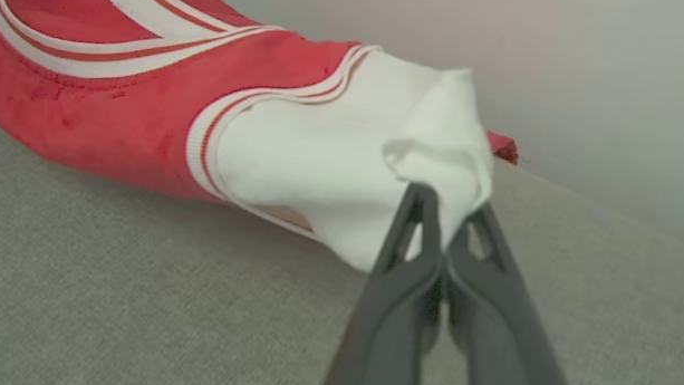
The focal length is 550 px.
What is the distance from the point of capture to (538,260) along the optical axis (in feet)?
0.89

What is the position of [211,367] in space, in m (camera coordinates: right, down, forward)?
(-0.051, 0.070, 0.235)

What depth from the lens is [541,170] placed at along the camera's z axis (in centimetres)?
48.5

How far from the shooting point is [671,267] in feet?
0.89

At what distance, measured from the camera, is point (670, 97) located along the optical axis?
0.37 m

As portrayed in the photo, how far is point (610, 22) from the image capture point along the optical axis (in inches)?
14.23

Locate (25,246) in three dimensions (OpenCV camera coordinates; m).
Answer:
(-0.144, 0.024, 0.277)

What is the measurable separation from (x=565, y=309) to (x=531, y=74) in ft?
0.79

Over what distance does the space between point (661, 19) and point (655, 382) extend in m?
0.25

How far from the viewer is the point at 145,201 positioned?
296 millimetres

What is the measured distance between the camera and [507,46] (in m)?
0.42

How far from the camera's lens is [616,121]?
1.343ft

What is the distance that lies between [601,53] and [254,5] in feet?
1.14

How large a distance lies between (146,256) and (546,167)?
13.74 inches

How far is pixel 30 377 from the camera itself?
0.771ft

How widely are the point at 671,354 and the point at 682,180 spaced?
227 mm

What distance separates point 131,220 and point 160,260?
3.1 centimetres

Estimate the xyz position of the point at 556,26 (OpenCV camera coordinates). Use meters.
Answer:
(0.162, -0.127, 0.389)
